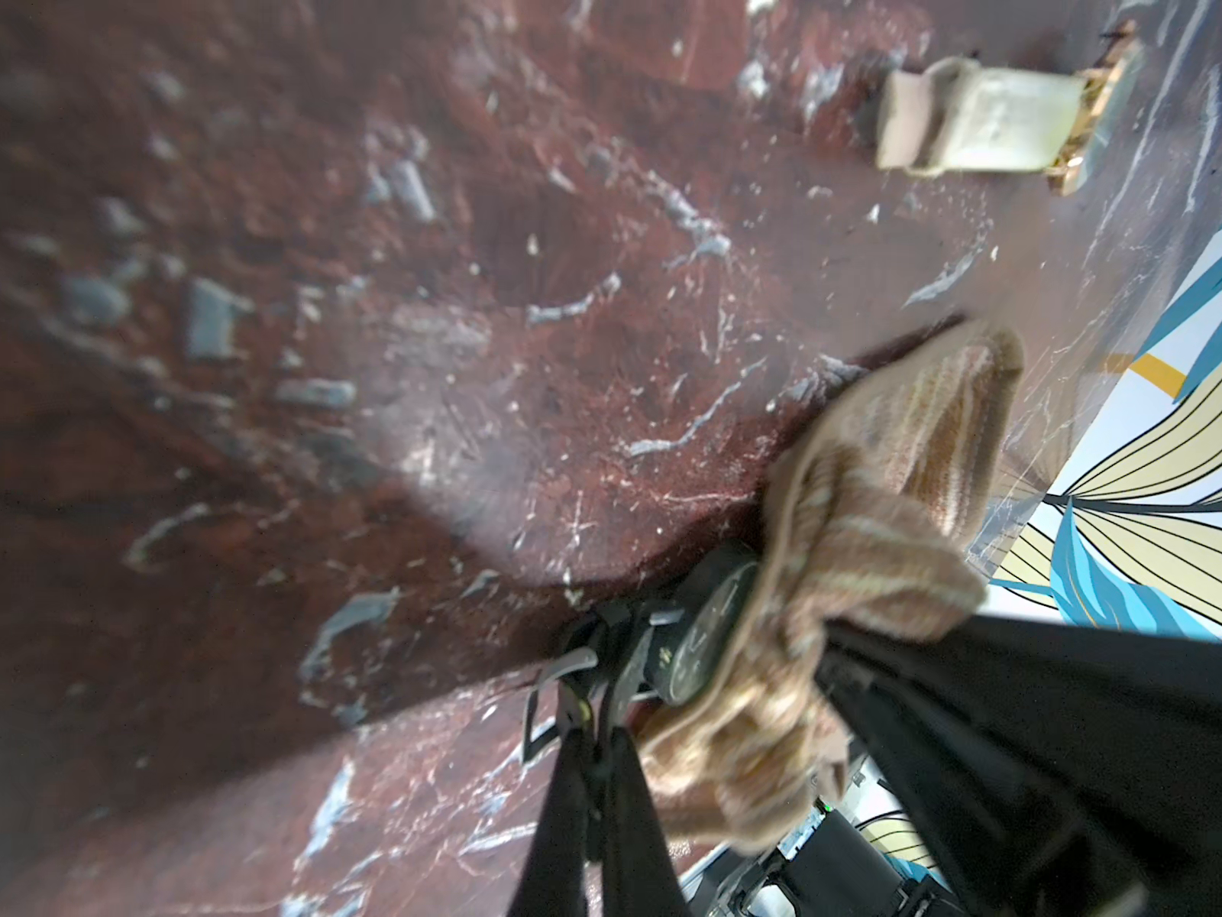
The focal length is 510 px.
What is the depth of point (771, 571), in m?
0.123
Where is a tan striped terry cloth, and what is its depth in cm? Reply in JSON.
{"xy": [895, 533], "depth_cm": 12.0}
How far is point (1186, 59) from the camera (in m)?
0.175
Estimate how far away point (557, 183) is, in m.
0.065
